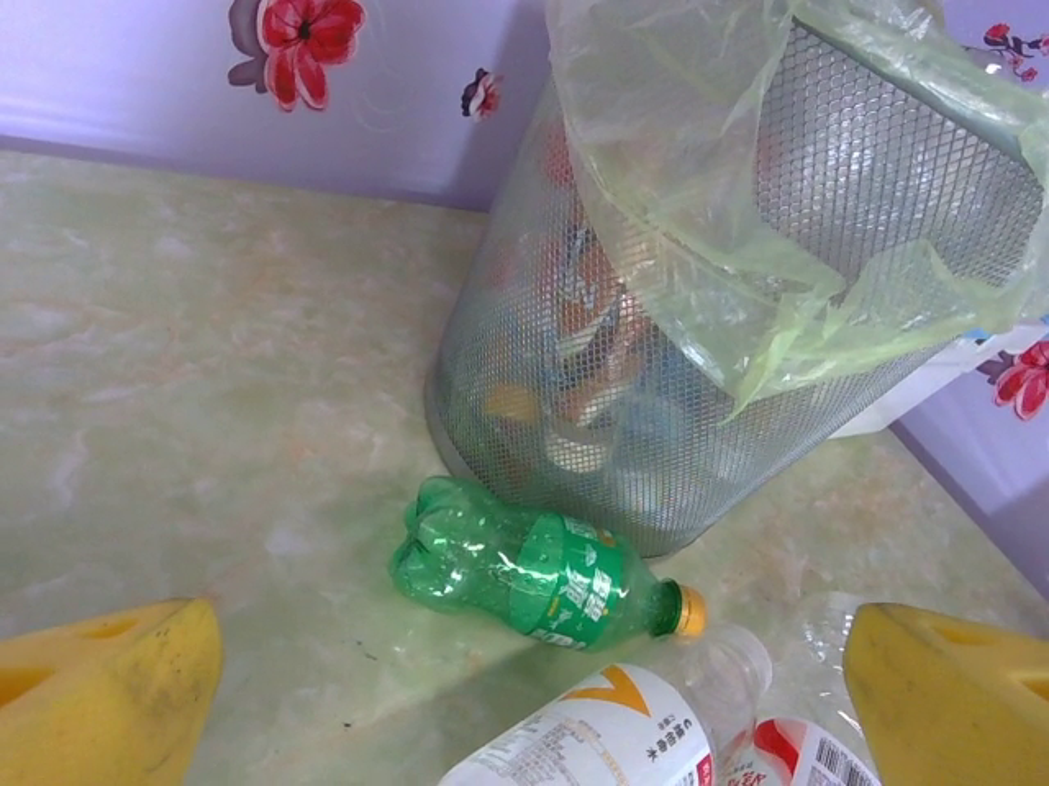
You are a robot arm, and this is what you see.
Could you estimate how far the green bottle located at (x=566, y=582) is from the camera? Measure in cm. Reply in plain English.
From the viewpoint of this photo, the green bottle located at (x=566, y=582) is 29.3cm away.
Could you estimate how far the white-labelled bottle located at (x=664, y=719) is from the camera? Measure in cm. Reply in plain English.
From the viewpoint of this photo, the white-labelled bottle located at (x=664, y=719) is 25.3cm away.
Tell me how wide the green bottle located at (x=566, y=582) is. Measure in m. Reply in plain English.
To fit around the green bottle located at (x=566, y=582), the fingers should spread 0.057m.
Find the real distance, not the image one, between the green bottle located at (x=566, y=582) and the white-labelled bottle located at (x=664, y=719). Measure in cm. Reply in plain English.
A straight line from the green bottle located at (x=566, y=582) to the white-labelled bottle located at (x=664, y=719) would be 6.9cm long.
